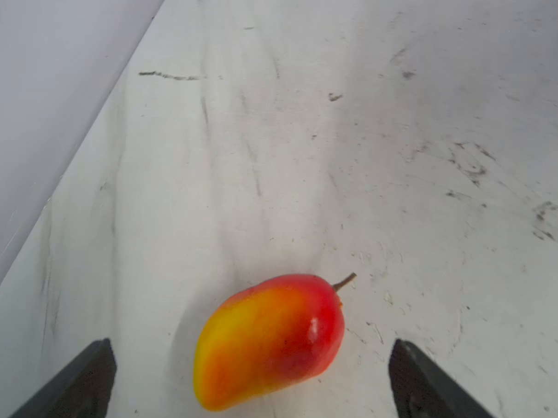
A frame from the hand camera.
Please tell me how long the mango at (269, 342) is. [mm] 76 millimetres.
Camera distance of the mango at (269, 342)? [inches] 5.6 inches.
